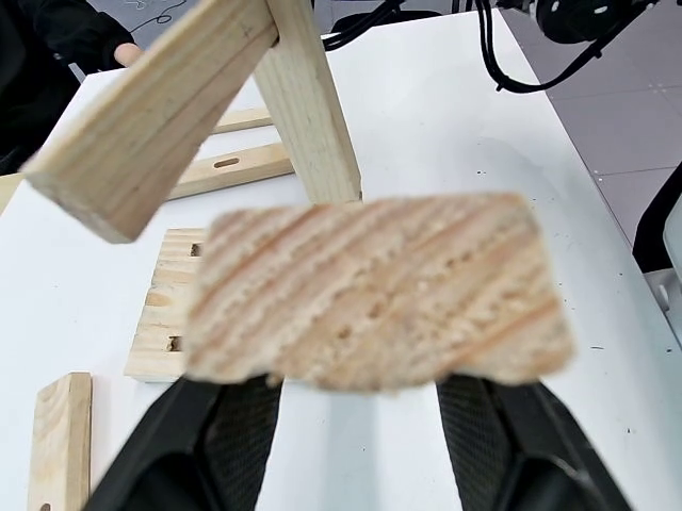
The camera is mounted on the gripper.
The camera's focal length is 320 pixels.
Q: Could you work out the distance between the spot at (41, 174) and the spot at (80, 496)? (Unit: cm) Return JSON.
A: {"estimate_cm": 25.5}
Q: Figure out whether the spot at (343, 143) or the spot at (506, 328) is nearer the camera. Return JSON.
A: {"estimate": "spot at (506, 328)"}
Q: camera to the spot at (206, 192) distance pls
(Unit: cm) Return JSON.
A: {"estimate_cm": 36.7}
